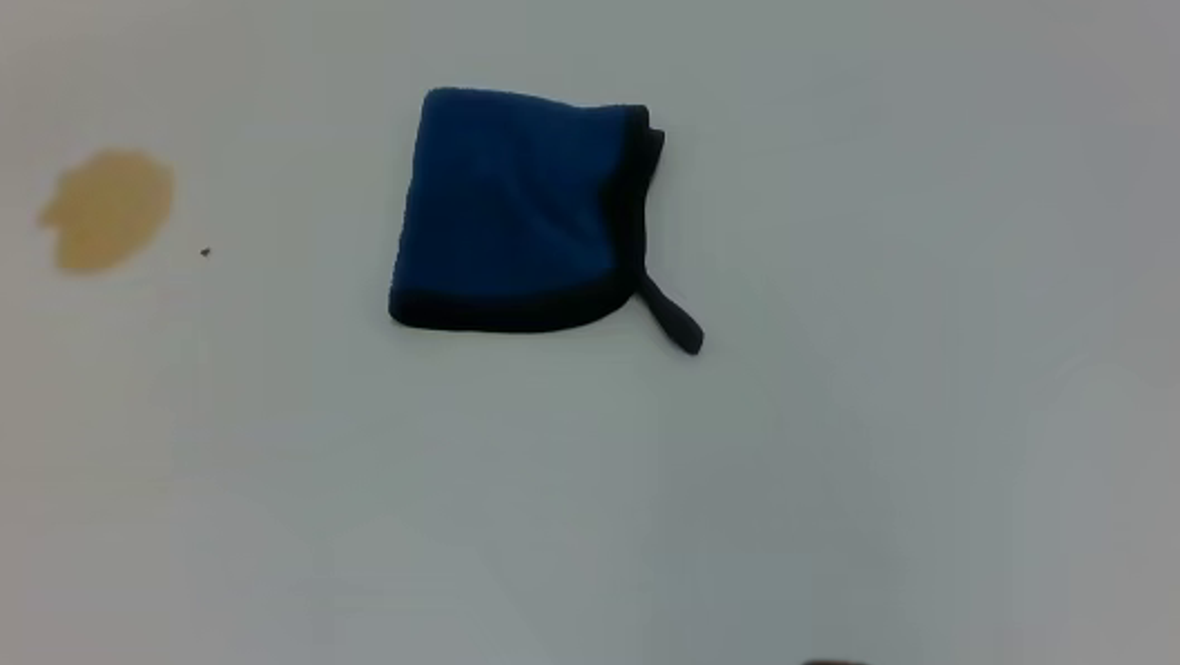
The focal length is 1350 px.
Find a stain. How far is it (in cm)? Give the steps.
Position in the image: (110, 208)
Opposite edges: (57, 238), (173, 172)
Span in the image = √((173 - 57)² + (238 - 172)²) = 133 px
True span ≈ 5.8 cm
Distance = focal length × true span / span in the image = 1350 × 5.8 / 133 = 58.9 cm
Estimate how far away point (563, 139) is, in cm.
60.6
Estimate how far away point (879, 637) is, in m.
0.493
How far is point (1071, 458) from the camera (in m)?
0.532
